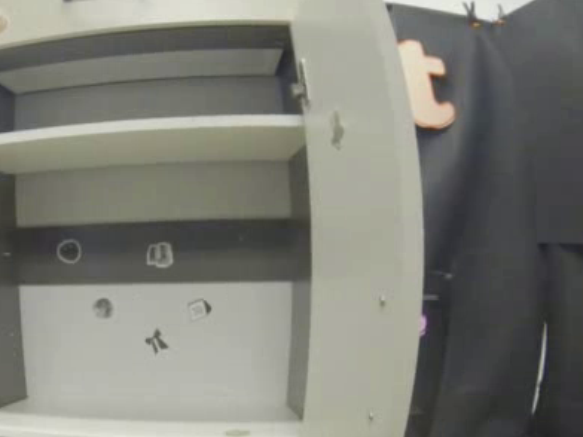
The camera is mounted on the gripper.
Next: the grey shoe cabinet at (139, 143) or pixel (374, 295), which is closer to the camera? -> pixel (374, 295)
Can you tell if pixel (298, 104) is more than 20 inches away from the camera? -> yes
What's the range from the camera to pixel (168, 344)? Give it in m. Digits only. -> 0.860
